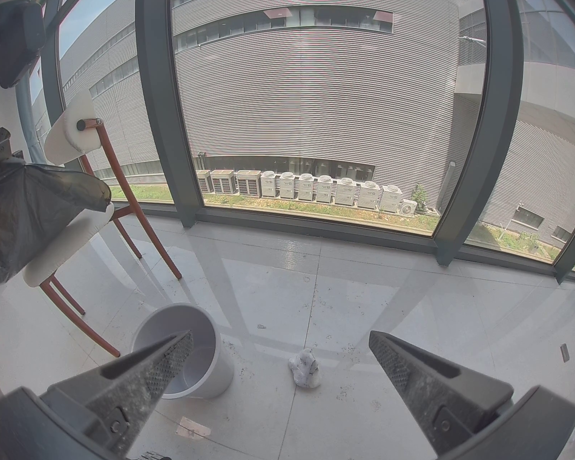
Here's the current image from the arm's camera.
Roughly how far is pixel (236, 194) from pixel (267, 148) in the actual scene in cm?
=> Straight line: 31.4 cm.
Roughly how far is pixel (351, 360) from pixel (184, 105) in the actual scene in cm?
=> Straight line: 129.4 cm.
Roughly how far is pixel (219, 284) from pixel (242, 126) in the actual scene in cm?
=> Straight line: 70.7 cm.
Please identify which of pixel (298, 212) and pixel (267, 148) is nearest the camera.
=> Pixel (267, 148), by the look of it.
